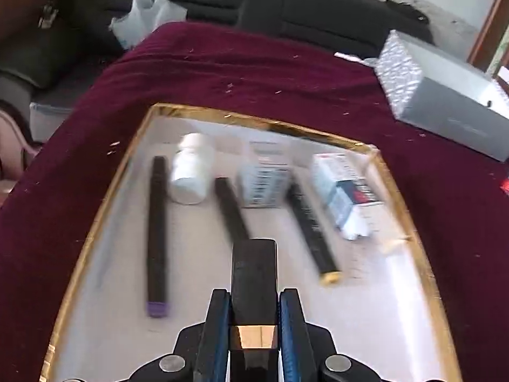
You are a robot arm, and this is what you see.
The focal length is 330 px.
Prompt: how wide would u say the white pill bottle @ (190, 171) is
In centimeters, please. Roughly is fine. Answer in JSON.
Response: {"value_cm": 3}

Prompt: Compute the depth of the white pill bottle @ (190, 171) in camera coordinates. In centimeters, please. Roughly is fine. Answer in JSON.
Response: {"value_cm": 24}

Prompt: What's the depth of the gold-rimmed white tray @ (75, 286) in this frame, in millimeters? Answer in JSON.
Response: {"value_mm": 149}

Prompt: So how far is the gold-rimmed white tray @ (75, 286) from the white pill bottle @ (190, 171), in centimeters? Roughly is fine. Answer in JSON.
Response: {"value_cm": 12}

